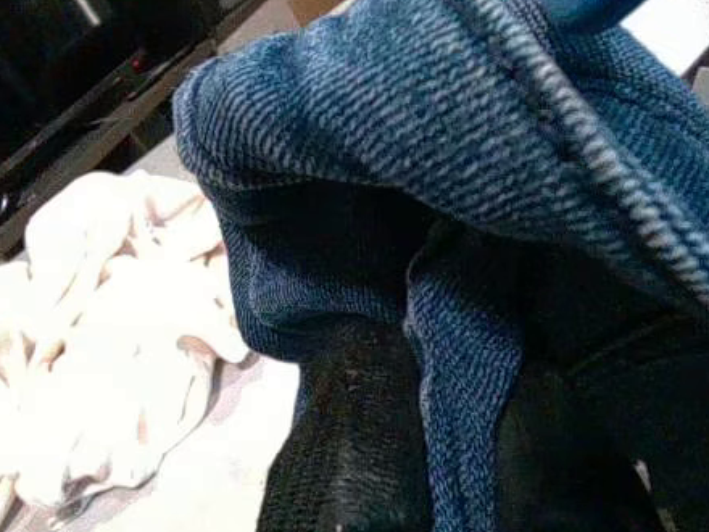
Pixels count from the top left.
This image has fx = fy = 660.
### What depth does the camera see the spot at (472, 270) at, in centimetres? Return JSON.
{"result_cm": 7.7}

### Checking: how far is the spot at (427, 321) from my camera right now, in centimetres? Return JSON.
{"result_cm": 7.5}

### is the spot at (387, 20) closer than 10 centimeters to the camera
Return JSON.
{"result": true}

